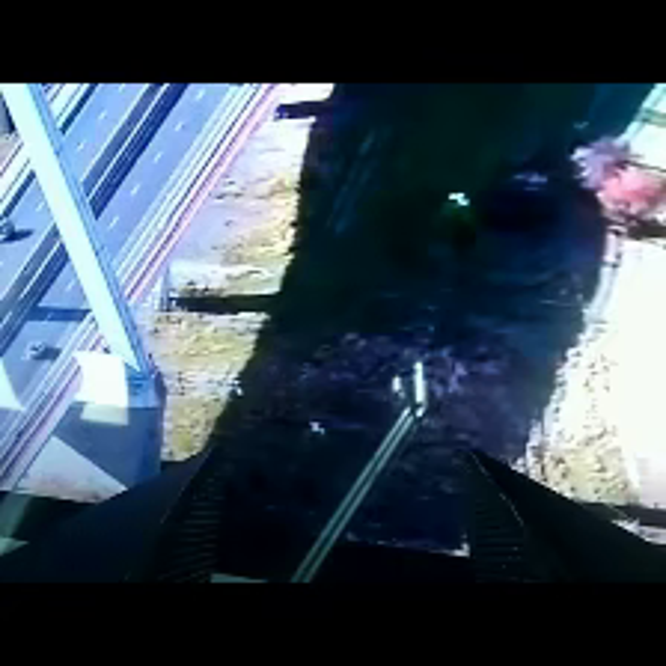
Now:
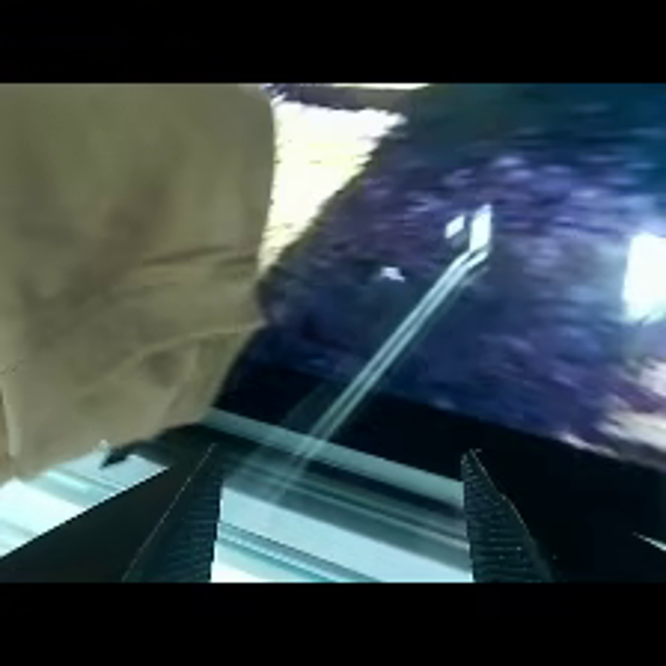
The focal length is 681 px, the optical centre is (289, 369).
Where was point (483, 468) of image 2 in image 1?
on the gripper
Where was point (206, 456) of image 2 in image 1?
on the gripper
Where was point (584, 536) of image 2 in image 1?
on the gripper
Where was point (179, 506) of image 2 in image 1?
on the gripper
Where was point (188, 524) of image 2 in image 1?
on the gripper
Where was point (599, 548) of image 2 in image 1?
on the gripper
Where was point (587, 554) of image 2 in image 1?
on the gripper
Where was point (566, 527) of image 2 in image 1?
on the gripper
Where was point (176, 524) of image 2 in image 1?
on the gripper
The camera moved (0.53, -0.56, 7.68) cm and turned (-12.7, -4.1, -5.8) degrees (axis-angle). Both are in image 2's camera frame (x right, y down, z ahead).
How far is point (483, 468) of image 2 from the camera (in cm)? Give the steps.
Match in image 1: it moves with the camera, so can't triangulate
Depth ≈ 15.0 cm
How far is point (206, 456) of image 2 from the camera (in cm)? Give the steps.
Match in image 1: it moves with the camera, so can't triangulate
Depth ≈ 15.9 cm
